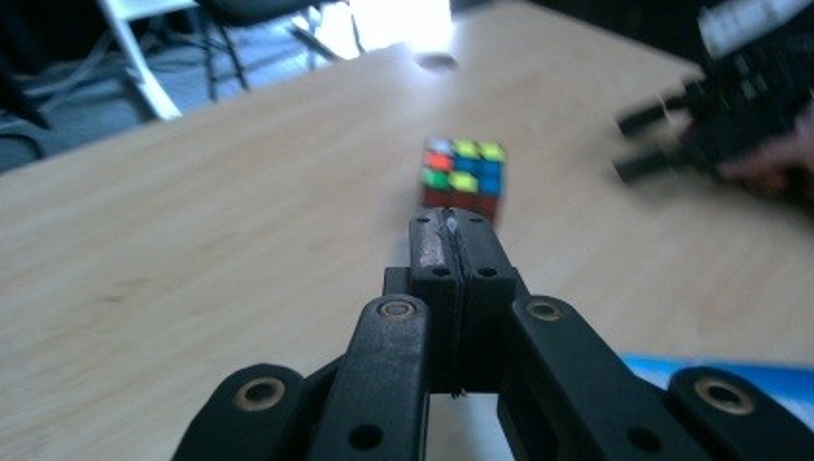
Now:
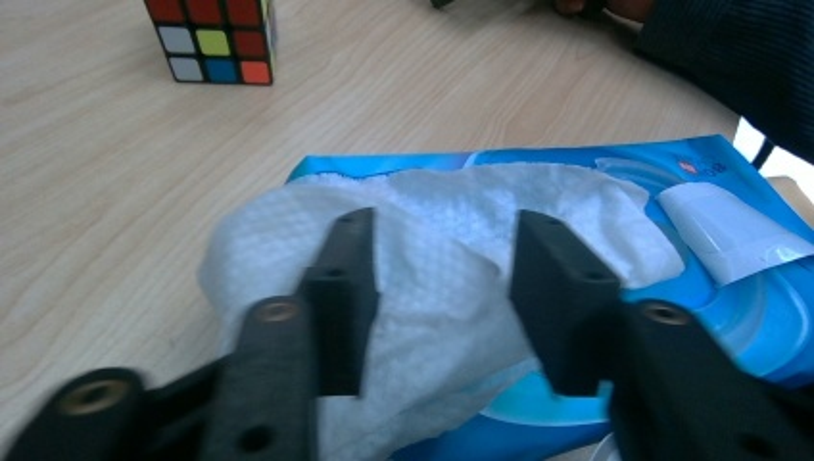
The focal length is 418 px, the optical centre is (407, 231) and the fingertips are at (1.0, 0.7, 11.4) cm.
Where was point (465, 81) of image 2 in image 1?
[656, 256]
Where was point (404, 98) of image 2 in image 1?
[600, 269]
